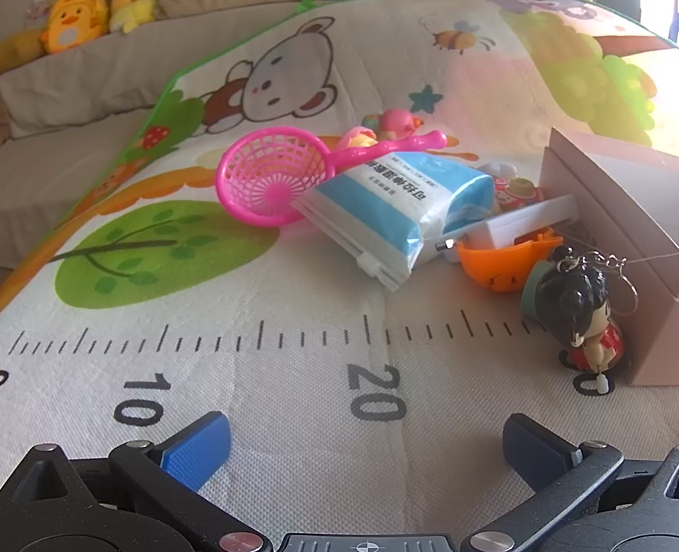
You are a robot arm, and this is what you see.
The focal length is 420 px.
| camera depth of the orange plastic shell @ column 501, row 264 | 19.7 cm |
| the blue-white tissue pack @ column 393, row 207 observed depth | 21.9 cm |
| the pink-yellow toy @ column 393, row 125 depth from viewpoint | 46.0 cm |
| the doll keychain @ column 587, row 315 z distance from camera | 13.5 cm |
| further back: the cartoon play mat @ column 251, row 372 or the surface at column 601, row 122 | the surface at column 601, row 122 |
